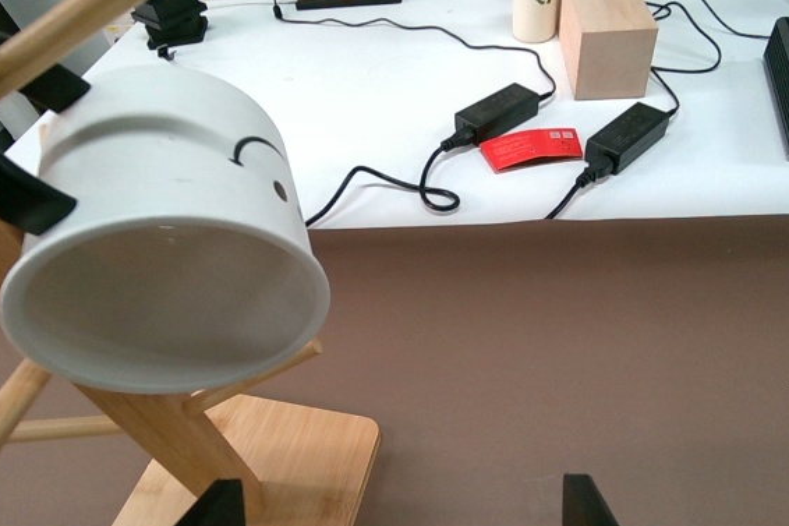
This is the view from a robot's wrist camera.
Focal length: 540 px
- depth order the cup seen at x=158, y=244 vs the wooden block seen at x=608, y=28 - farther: wooden block
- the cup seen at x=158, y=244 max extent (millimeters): 119
